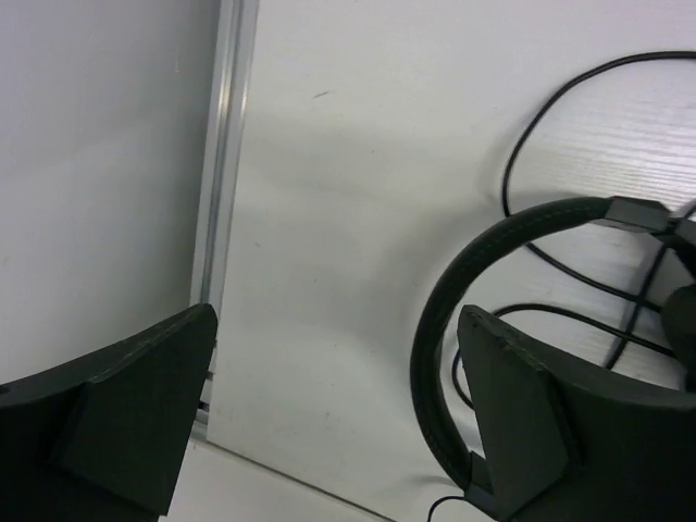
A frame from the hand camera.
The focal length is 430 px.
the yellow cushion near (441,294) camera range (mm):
not visible
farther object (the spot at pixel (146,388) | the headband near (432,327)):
headband near (432,327)
